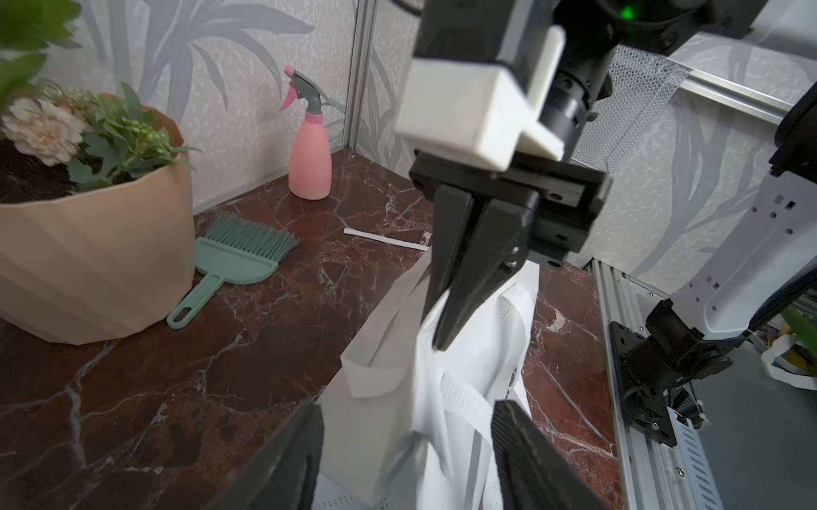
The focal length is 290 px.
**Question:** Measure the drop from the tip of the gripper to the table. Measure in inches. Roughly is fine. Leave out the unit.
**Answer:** 10

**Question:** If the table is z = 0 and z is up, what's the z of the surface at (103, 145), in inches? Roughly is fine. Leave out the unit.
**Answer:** 7

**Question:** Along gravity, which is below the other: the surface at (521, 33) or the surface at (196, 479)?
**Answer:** surface at (196, 479)

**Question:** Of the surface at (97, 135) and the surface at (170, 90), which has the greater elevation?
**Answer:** surface at (97, 135)

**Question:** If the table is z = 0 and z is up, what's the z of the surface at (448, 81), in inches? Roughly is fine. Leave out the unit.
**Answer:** 13

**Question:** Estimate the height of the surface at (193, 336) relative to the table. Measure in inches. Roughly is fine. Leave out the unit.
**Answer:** 0

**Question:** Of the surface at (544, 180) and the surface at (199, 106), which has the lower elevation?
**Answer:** surface at (199, 106)

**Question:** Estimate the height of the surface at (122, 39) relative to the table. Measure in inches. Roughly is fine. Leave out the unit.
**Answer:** 9

